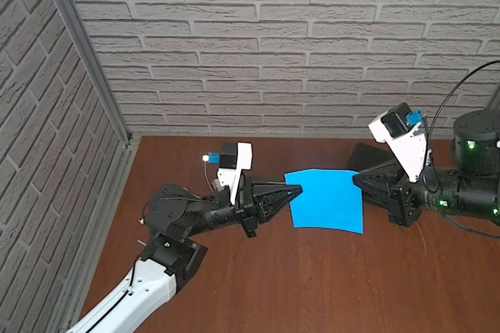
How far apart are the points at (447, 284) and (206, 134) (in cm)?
86.1
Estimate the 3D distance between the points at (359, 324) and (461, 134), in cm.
61.8
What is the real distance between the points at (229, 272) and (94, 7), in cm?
75.5
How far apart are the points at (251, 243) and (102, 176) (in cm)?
53.6
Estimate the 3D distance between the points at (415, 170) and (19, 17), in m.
0.84
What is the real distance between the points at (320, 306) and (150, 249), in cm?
47.4
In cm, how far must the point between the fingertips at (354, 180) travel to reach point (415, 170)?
10.4
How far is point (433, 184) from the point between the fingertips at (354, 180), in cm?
13.0
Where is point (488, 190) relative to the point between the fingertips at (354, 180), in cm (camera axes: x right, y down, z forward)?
12.0, 0.8, -14.5
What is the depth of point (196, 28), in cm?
96.9
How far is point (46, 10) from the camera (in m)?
0.86
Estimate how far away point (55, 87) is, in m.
0.89
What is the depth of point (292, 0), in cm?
91.6
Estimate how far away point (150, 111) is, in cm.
118.8
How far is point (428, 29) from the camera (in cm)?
97.7
